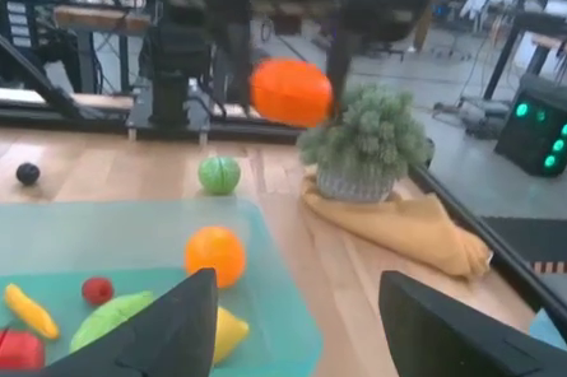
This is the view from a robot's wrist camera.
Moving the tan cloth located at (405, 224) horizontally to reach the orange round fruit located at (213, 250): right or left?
Left
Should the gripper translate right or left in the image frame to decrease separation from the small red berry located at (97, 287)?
Left
